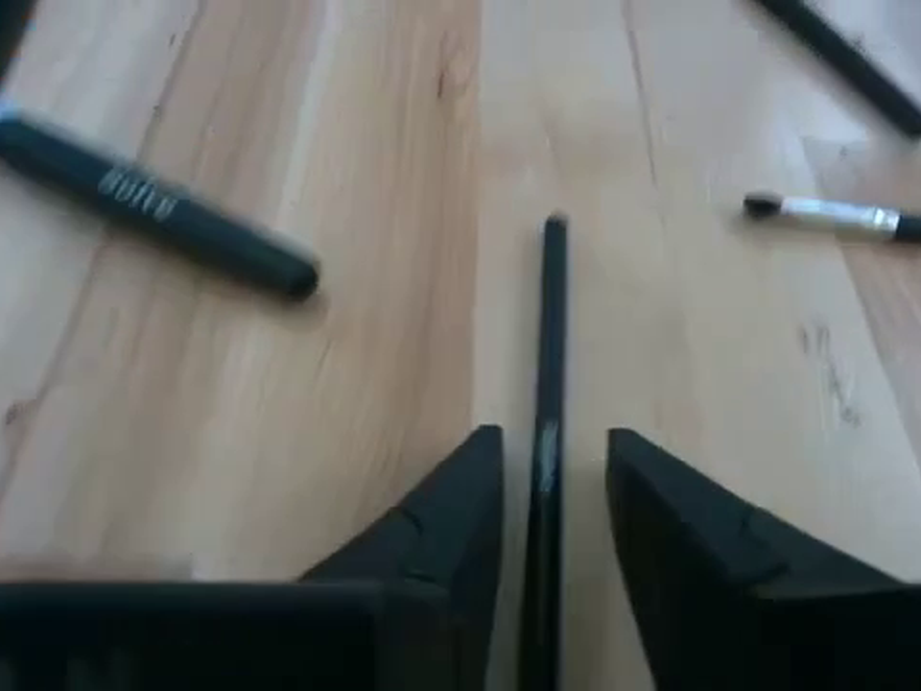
To separate the thin black brush handle at [551, 329] from the thicker brush at [150, 202] by inserting the gripper between them, on which side of the thicker brush at [150, 202] does it enter in the image, left or right?
A. right B. left
A.
If the arm was aimed at the thicker brush at [150, 202] but stopped at the thin black brush handle at [551, 329], on which side of its target did it miss, right or left?
A. right B. left
A.
